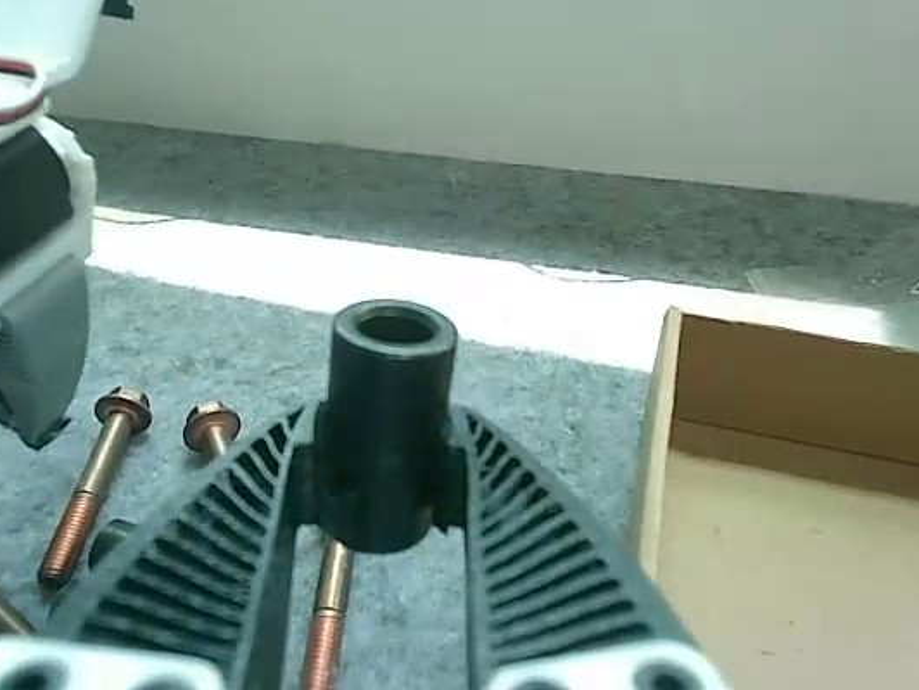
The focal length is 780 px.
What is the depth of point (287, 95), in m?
0.499
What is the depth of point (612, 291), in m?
0.366
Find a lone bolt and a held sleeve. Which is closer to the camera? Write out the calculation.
Lone bolt: pixel (320, 621), depth ≈ 22.2 cm
Held sleeve: pixel (389, 379), depth ≈ 10.9 cm
Depths: 10.9 < 22.2
Closer: held sleeve
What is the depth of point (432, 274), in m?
0.381
